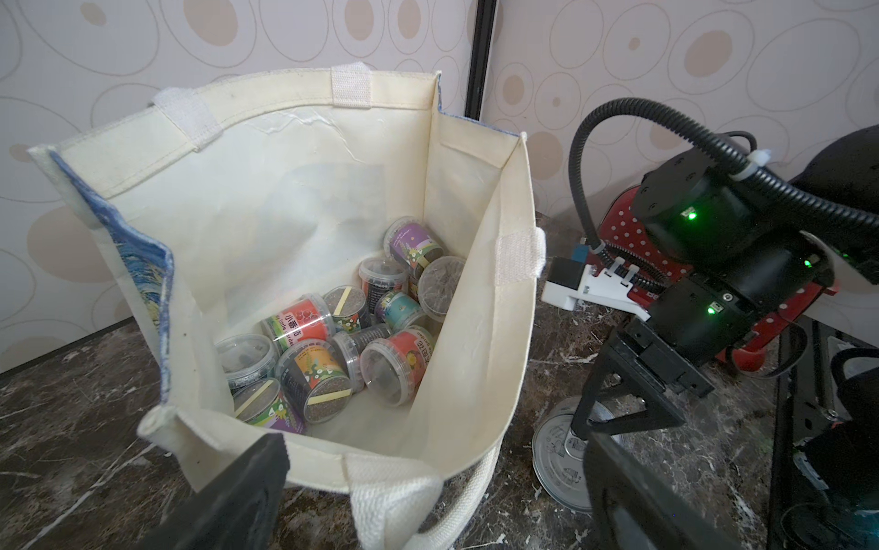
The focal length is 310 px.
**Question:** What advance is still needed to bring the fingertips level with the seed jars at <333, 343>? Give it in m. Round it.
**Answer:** Only counting the approach direction, the seed jars at <333, 343> is forward of the fingertip plane by 0.22 meters.

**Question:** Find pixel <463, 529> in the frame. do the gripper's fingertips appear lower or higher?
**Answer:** The gripper's fingertips are higher in the frame.

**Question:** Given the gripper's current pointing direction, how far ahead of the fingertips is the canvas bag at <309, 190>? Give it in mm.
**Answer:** Ignoring sideways offset, the canvas bag at <309, 190> is ahead of the fingertips along the gripper's pointing direction by 298 millimeters.

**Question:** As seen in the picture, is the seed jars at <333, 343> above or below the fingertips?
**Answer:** The seed jars at <333, 343> appears above the fingertips in the picture.

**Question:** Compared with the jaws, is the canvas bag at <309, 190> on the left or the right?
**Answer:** Compared with the jaws, the canvas bag at <309, 190> is off to the left.

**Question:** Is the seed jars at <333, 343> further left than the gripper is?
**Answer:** Yes

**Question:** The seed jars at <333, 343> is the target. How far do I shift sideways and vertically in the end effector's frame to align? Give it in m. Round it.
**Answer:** In the end effector's frame, pointing the fingers straight at the seed jars at <333, 343> calls for a shift of 0.12 meters left and 0.14 meters down.

